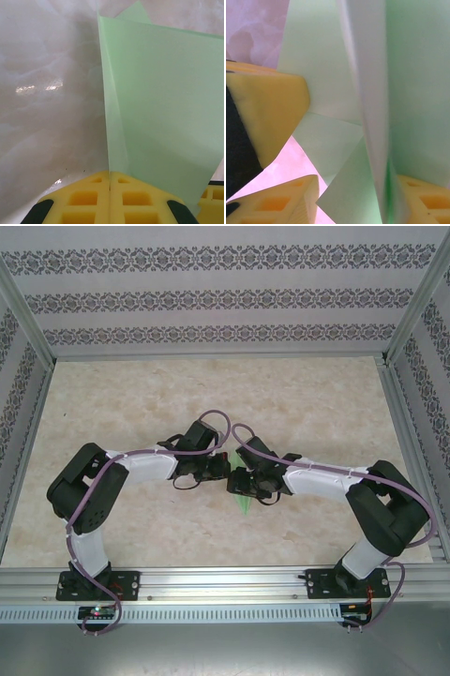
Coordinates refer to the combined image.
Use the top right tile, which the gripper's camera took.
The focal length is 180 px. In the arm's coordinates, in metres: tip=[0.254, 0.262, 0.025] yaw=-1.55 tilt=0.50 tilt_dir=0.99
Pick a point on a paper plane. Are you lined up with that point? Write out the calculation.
Paper plane: at (429, 84)
Spot straight below the gripper: (359, 178)
Error right in the image ≈ 0.031 m
Error up in the image ≈ 0.049 m
Image right, in the arm's axes = (cos(yaw), sin(yaw)) = (cos(-1.55), sin(-1.55)) = (0.021, -1.000)
Image up, in the arm's axes = (-sin(yaw), cos(yaw)) = (1.000, 0.021)
Move = error right * image right + error up * image up = 0.031 * (0.021, -1.000) + 0.049 * (1.000, 0.021) = (0.050, -0.030) m
New position = tip + move = (0.254, 0.262) + (0.050, -0.030) = (0.304, 0.232) m
Length of the move = sqrt(0.050^2 + (-0.030)^2) = 0.058 m
Lined up (within 0.02 m)? 0.058 >= 0.02, so no
